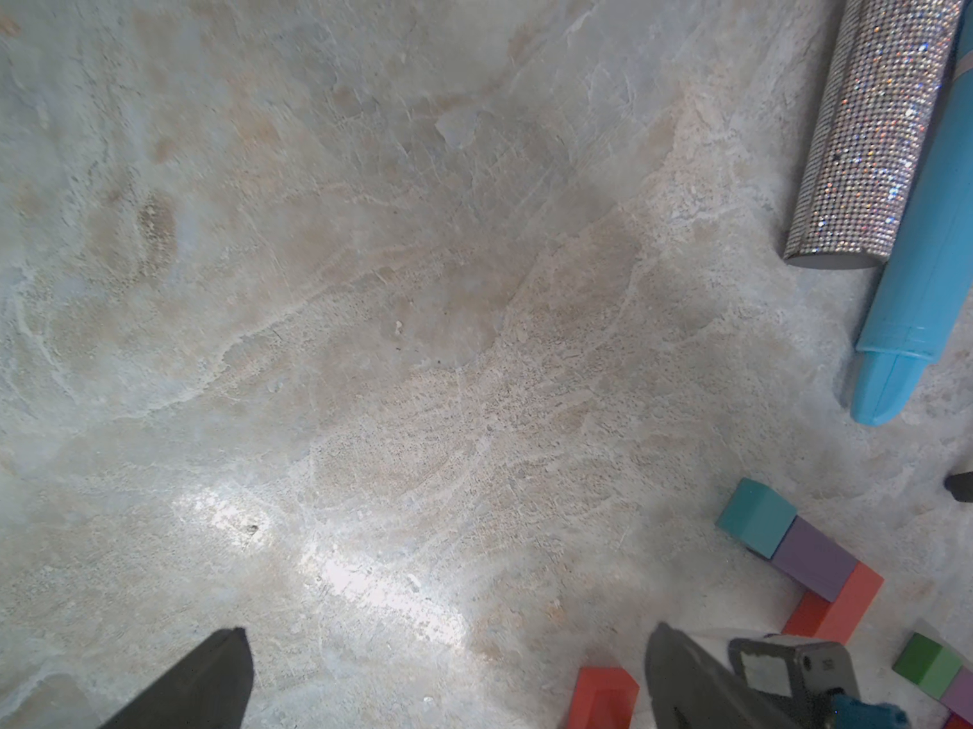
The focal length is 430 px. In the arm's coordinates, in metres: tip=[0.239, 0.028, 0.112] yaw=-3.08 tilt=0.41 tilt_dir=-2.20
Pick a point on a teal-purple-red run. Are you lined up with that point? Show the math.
Teal-purple-red run: pixel (816, 557)
Where the gripper would land: (391, 484)
Gap right in the picture: about 0.233 m
Gap up in the picture: about -0.055 m
Picture right, in the arm's axes = (cos(yaw), sin(yaw)) = (cos(-3.08), sin(-3.08)) = (-0.998, -0.062)
Picture up, in the arm's axes = (-sin(yaw), cos(yaw)) = (0.062, -0.998)
Move = gap right * picture right + gap up * picture up = 0.233 * (-0.998, -0.062) + (-0.055) * (0.062, -0.998) = (-0.236, 0.040) m
Goal = tip + move = (0.239, 0.028) + (-0.236, 0.040) = (0.003, 0.068) m
Length of the move = sqrt((-0.236)^2 + 0.040^2) = 0.239 m
Lined up (within 0.02 m)? 0.239 >= 0.02, so no
